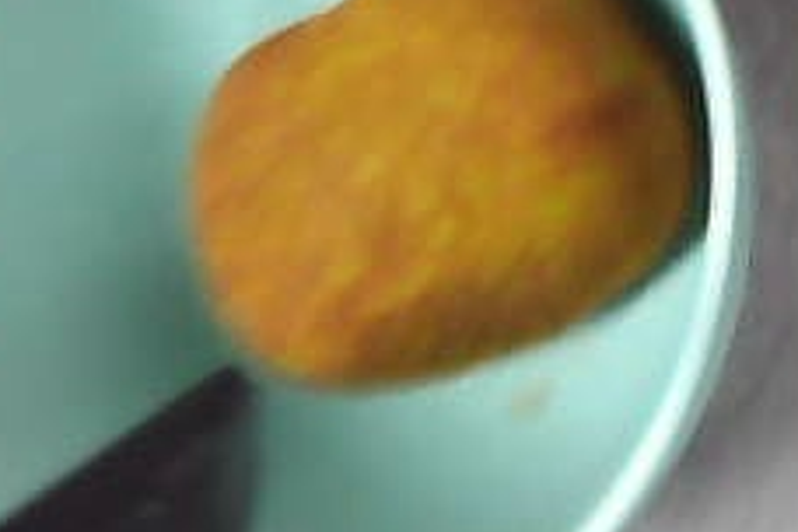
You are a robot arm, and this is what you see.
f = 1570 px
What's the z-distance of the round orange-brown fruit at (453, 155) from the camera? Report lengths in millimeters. Depth: 199 millimeters.
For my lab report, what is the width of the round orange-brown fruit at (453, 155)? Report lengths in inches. 2.7 inches or so.
